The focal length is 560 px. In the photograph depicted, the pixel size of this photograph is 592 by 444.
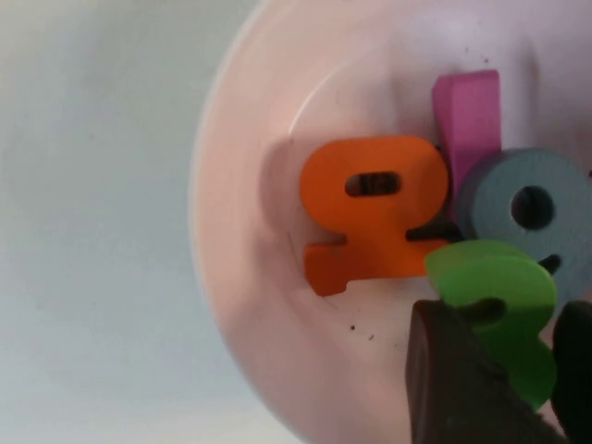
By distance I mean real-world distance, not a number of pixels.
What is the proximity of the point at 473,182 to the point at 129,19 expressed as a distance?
0.322ft

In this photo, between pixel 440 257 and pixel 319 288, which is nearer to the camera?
pixel 440 257

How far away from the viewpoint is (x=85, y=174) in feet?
0.502

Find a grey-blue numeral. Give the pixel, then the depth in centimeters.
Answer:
[527, 208], 13.8 centimeters

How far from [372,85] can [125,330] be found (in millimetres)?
95

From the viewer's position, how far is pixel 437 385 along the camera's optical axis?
0.079 m

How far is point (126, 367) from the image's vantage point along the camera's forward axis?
15.8cm

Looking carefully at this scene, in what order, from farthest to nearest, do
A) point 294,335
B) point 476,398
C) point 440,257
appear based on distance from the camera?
point 294,335, point 440,257, point 476,398

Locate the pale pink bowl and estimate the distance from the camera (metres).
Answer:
(251, 278), 0.133 metres

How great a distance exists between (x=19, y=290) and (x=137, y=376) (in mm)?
40

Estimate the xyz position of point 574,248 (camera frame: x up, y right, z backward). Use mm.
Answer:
(-5, 64, -132)

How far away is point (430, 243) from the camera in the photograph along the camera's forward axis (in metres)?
0.144

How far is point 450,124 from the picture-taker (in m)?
0.139

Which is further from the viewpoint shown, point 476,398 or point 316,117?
point 316,117

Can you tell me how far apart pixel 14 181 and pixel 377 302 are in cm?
10.4

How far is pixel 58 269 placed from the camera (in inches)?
6.10

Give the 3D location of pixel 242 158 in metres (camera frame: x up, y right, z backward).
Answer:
(0.016, -0.013, -0.132)

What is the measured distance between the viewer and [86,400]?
0.159 metres

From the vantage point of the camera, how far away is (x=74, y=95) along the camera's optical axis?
151 millimetres
